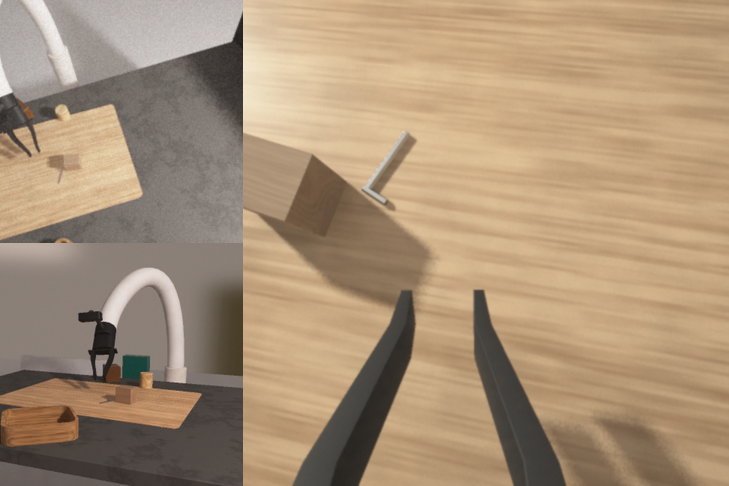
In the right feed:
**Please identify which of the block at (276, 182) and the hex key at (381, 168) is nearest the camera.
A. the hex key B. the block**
B.

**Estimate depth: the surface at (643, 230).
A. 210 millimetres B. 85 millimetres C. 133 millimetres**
A.

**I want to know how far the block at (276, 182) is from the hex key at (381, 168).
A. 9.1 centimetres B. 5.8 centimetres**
B.

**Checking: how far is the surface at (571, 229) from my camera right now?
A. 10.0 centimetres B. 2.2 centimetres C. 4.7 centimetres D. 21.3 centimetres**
D.

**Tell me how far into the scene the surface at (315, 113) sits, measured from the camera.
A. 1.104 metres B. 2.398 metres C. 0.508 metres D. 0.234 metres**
D.

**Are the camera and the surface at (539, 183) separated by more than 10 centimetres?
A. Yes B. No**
A.

